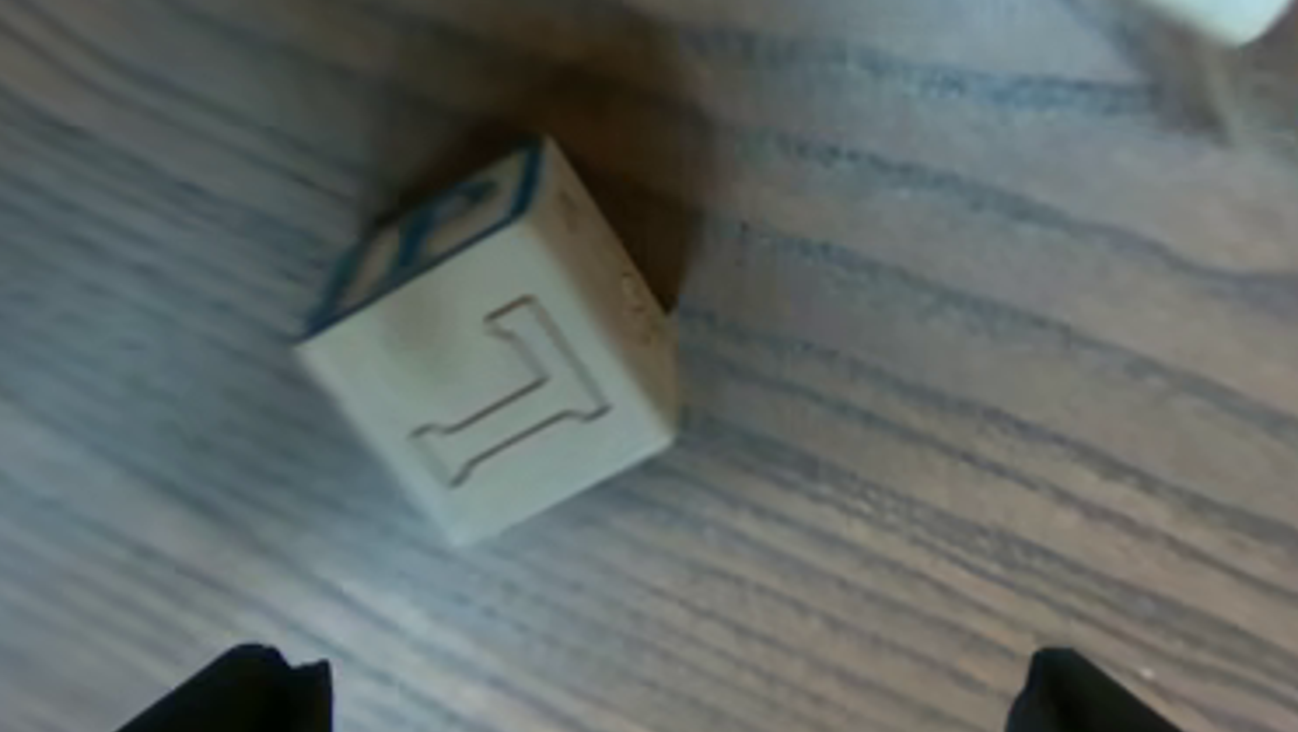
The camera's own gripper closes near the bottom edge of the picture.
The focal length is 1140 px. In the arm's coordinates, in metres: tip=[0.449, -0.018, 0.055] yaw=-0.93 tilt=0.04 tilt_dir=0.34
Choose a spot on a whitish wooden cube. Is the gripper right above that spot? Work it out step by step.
Whitish wooden cube: pixel (488, 348)
Where the gripper would land: (616, 497)
Offset right in the picture ~ -0.013 m
Offset up in the picture ~ 0.019 m
Picture right, in the arm's axes = (cos(yaw), sin(yaw)) = (cos(-0.93), sin(-0.93)) = (0.598, -0.802)
Picture up, in the arm's axes = (-sin(yaw), cos(yaw)) = (0.802, 0.598)
Move = offset right * picture right + offset up * picture up = -0.013 * (0.598, -0.802) + 0.019 * (0.802, 0.598) = (0.007, 0.022) m
Goal = tip + move = (0.449, -0.018) + (0.007, 0.022) = (0.456, 0.004) m
Length of the move = sqrt(0.007**2 + 0.022**2) = 0.023 m
Lined up (within 0.02 m)? 0.023 >= 0.02, so no
